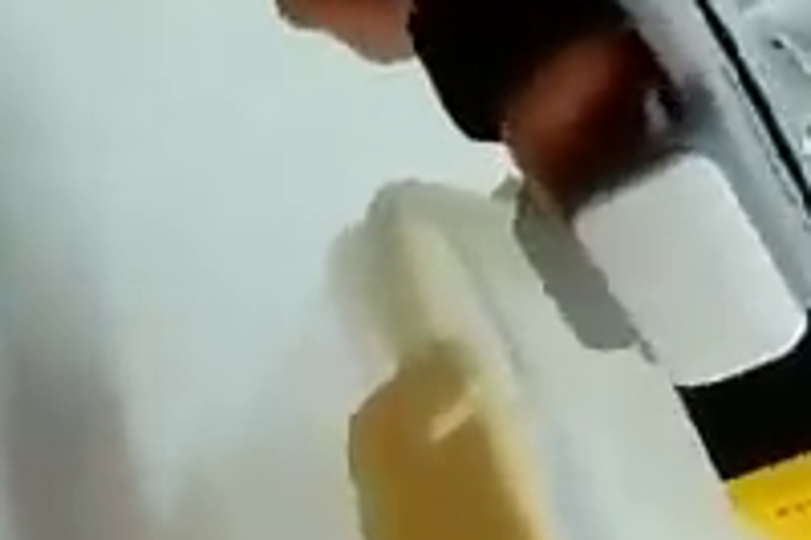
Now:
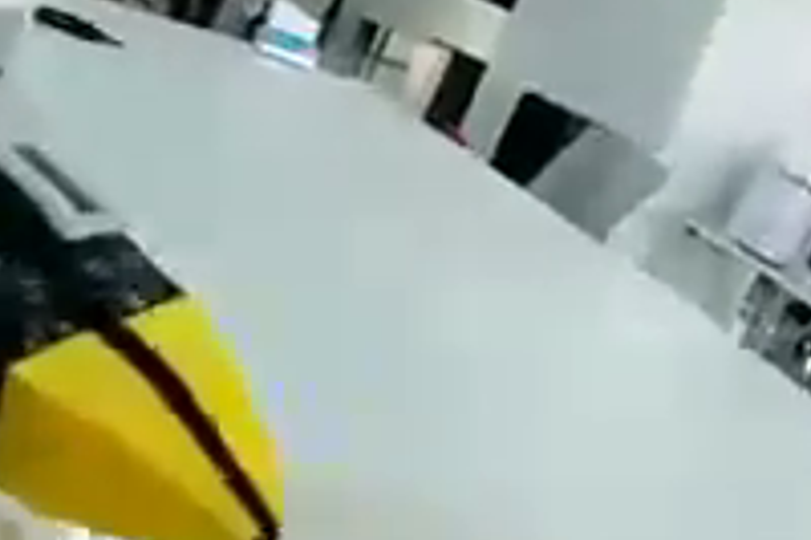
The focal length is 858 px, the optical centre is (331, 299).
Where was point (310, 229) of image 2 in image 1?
out of view
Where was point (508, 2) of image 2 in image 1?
out of view
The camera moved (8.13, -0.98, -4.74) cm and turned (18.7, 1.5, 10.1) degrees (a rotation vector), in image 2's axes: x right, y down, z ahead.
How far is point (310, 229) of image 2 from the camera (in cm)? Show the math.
Match in image 1: out of view, so can't triangulate
Depth ≈ 76.3 cm
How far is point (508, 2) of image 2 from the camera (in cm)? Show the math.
Match in image 1: out of view, so can't triangulate
Depth ≈ 397.0 cm
